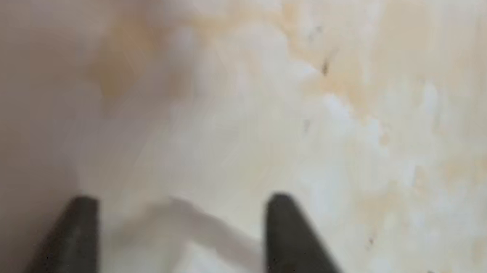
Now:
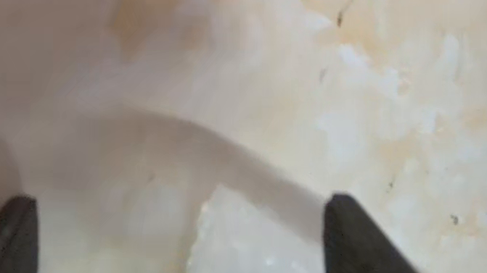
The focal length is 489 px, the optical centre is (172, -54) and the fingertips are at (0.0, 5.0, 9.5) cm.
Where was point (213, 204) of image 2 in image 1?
[184, 267]
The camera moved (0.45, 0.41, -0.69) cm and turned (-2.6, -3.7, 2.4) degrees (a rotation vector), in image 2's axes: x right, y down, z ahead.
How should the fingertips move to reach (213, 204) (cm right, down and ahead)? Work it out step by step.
In image 1: (184, 267)
Lens distortion: small
With the camera's turn undone = (184, 267) rotated by (2.6, 3.7, -2.4) degrees = (228, 236)
Shift in y = 236 - 204 = 32 px
Pixels from centre = 236 - (-54) = 290 px
Depth = (focal length * move down - pixels from centre * move ahead) / shift = (489 * 0.41 - 290 * (-0.69)) / 32 = (200.49 - (-200.1)) / 32 = 400.59 / 32 = 12.5 cm
Right of the camera ~ 1.1 cm
Down from the camera ~ 6.2 cm
Offset = (right, down, depth) - fingertips = (1.1, 6.2, 12.5) - (0.0, 5.0, 9.5) = (1.1, 1.2, 3.0) cm
Would the fingertips close on that exact spot? no
